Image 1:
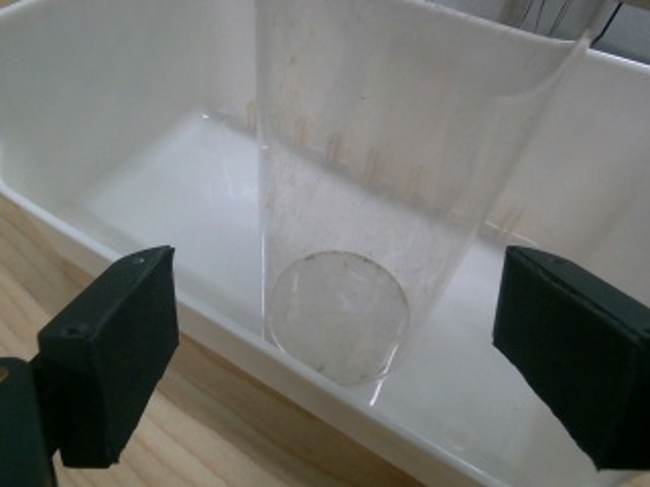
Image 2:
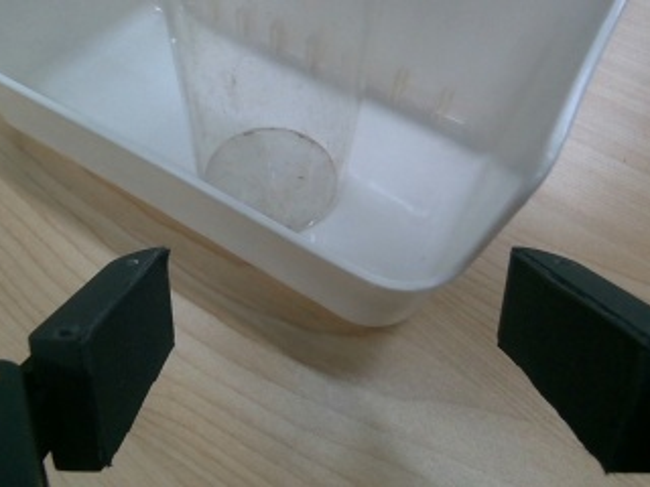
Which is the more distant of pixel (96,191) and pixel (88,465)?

Pixel (96,191).

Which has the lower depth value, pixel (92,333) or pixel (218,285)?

Pixel (92,333).

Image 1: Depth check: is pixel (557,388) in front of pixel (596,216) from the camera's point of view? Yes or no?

Yes.

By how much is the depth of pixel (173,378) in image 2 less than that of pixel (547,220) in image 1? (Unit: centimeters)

4.9 cm.

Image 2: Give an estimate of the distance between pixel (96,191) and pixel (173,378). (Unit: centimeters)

9.6 cm.

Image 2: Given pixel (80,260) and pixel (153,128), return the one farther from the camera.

Pixel (153,128).

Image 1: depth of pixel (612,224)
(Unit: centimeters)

18.5 cm.

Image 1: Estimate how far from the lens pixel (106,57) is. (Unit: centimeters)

18.8 cm.

